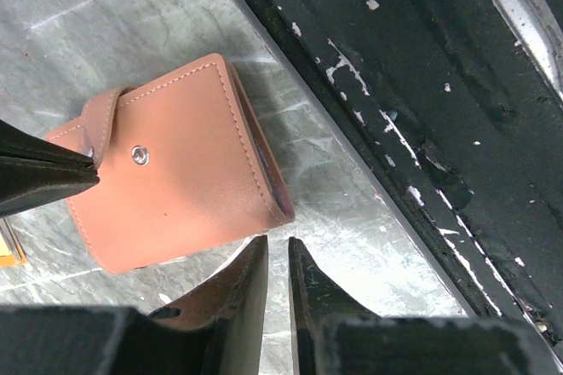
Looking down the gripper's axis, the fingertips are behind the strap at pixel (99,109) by 1.8 in.
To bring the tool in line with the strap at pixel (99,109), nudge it left.
